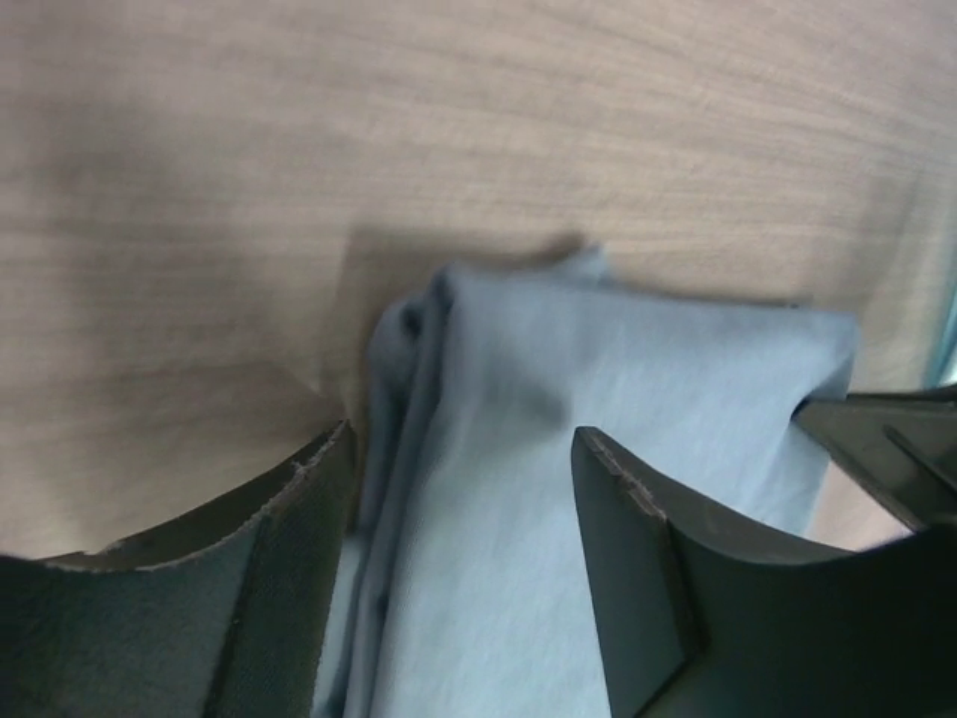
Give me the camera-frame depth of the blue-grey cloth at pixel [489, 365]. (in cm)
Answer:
14.1
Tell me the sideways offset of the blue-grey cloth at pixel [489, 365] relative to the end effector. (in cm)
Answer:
0.6 right
